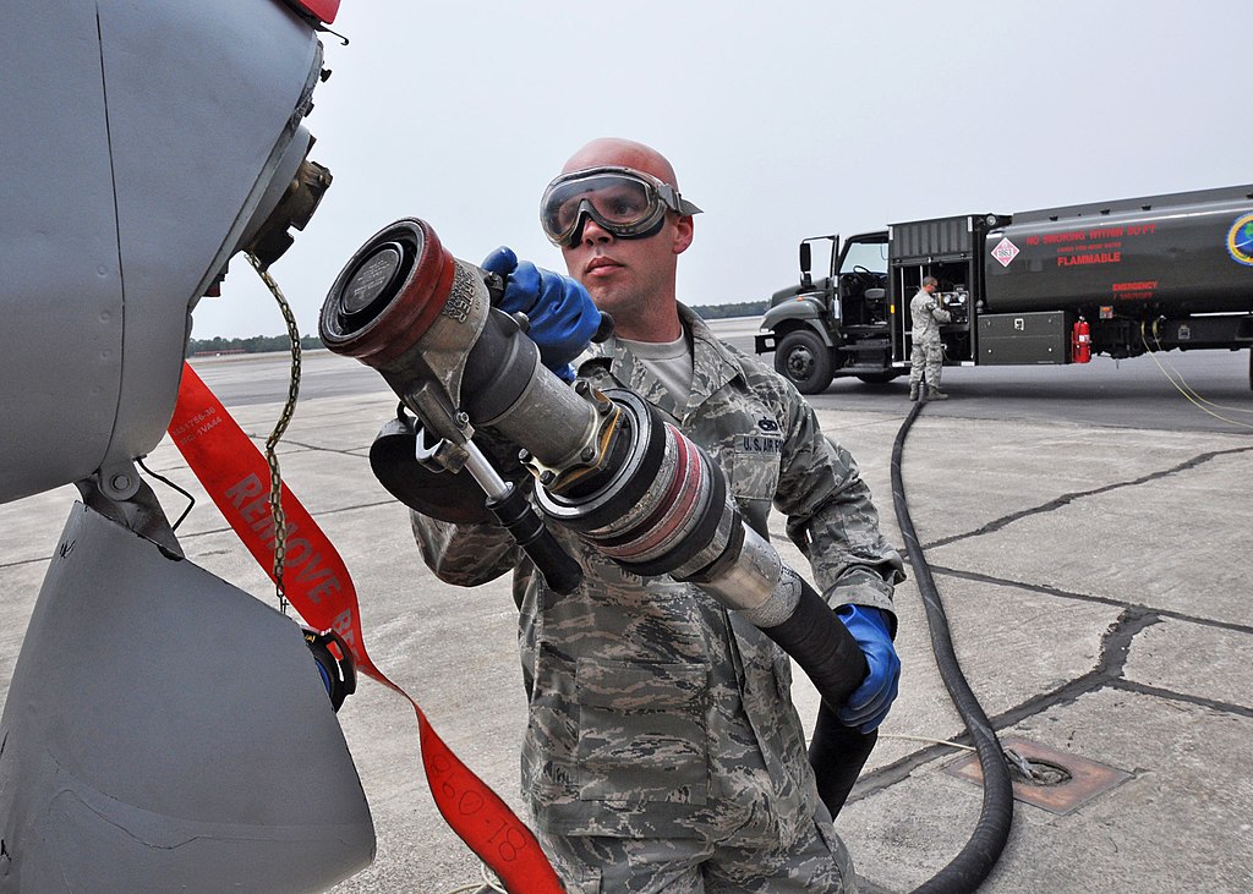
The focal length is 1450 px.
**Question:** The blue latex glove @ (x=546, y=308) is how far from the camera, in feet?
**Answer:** 4.6 feet.

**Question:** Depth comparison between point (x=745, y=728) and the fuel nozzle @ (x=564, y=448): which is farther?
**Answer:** Point (x=745, y=728).

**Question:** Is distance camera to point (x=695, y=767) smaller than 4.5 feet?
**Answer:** No.

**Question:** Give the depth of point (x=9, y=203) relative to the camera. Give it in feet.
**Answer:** 3.5 feet.

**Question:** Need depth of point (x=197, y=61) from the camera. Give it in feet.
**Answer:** 3.8 feet.

